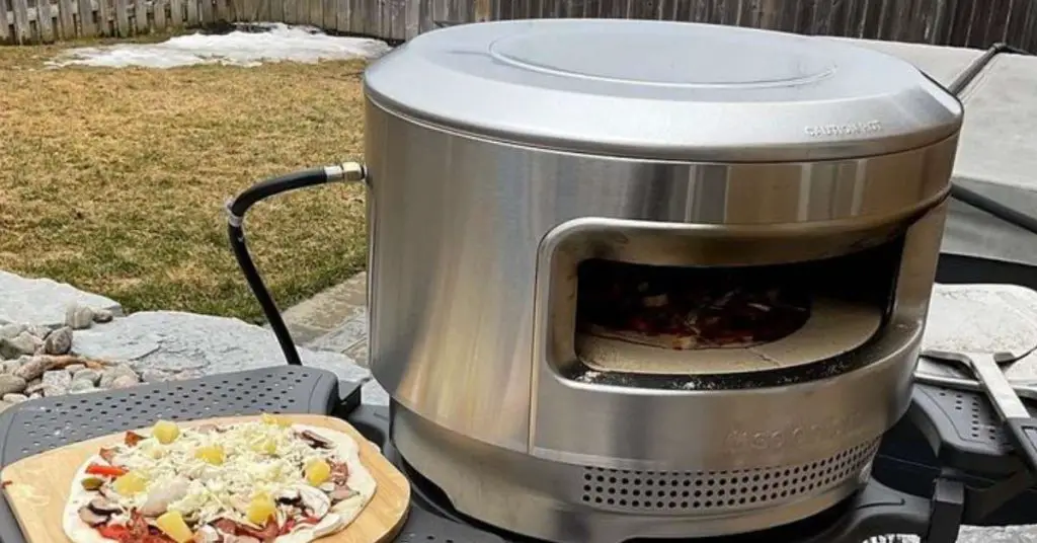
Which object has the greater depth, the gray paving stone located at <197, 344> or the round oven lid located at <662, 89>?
The gray paving stone, I'd say.
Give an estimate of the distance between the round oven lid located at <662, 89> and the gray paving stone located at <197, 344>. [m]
The distance is about 1.387 meters.
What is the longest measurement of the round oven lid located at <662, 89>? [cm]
50.0 centimeters end to end.
